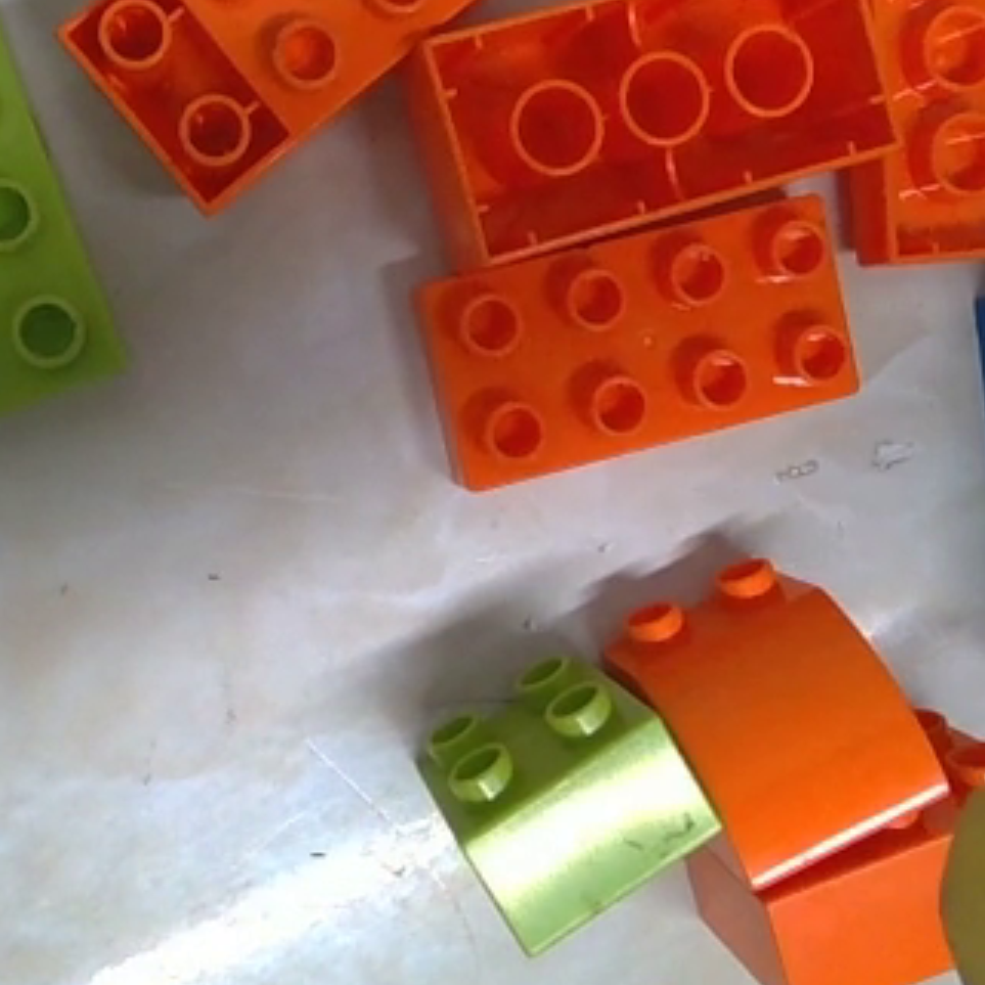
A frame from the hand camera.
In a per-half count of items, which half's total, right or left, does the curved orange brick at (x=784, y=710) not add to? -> Left.
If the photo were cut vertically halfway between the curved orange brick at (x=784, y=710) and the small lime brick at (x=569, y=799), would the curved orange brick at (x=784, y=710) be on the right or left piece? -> Right.
